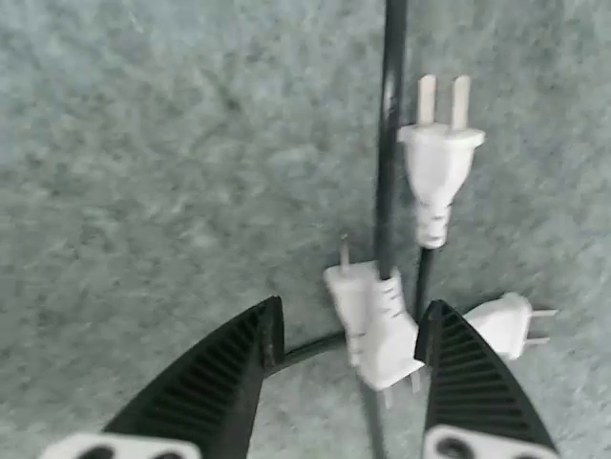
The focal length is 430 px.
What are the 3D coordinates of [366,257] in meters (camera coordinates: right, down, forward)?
(0.019, 0.010, 0.160)

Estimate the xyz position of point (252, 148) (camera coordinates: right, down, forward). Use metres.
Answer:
(-0.020, -0.026, 0.137)

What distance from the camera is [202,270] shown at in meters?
0.150

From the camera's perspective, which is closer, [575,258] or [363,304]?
[363,304]

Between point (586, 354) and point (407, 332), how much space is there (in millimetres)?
111

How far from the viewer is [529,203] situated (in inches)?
6.51

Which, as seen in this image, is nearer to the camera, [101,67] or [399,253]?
[101,67]

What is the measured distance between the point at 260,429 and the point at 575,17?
7.65 inches

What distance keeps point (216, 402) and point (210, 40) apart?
0.095 m

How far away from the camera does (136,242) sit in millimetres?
141

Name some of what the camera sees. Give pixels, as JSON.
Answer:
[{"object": "black cord", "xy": [392, 143]}]

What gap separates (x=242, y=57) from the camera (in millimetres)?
125

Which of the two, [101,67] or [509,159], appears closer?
[101,67]

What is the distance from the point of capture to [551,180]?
0.535ft

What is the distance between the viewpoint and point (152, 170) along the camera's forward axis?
0.133m

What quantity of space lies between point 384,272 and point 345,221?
0.023 metres

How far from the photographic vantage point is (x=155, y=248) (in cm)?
14.3

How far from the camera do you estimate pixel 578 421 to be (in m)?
0.226
